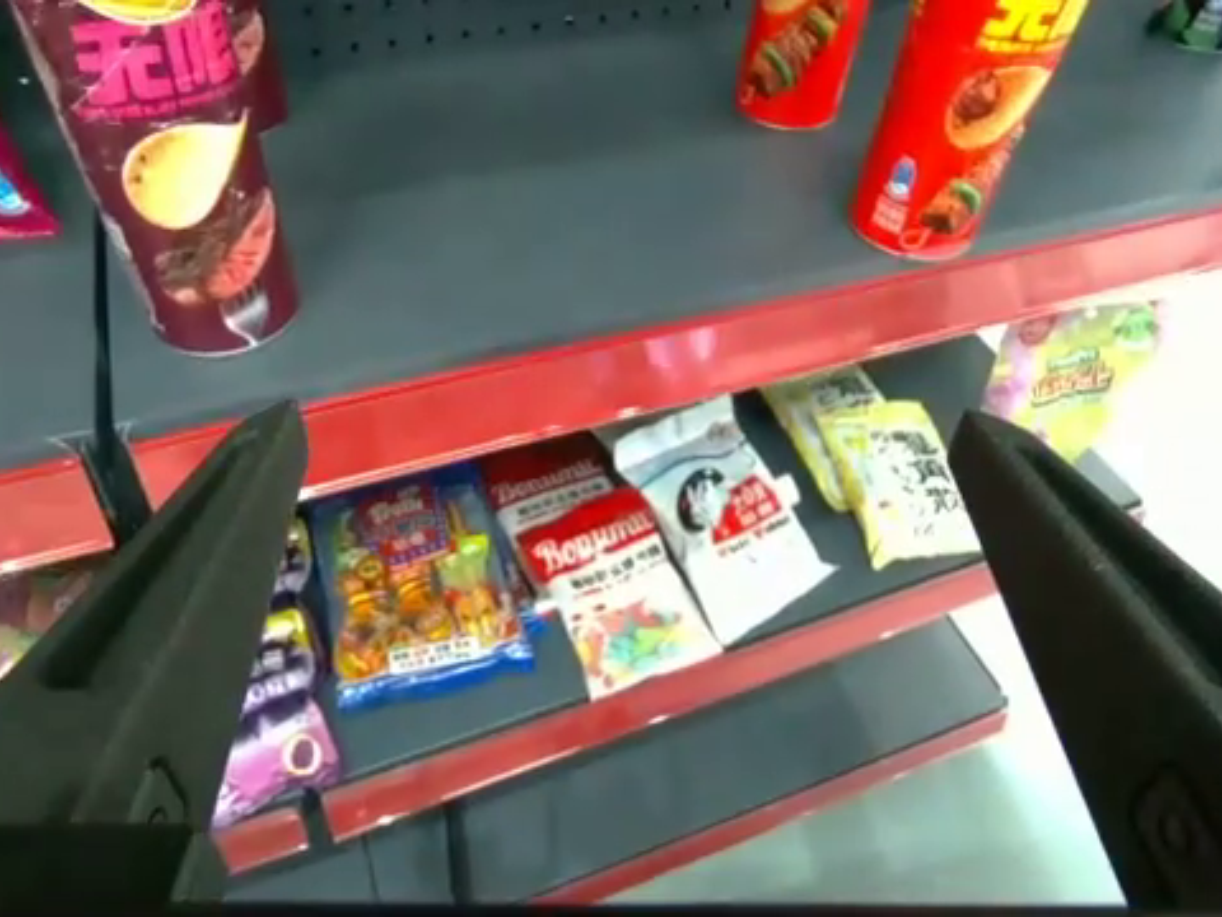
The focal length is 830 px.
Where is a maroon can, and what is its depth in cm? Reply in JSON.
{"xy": [133, 54], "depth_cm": 25.6}
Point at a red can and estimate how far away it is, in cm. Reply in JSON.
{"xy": [983, 49], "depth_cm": 34.9}
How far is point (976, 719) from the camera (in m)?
1.17
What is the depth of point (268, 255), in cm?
33.6
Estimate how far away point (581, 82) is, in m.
0.53
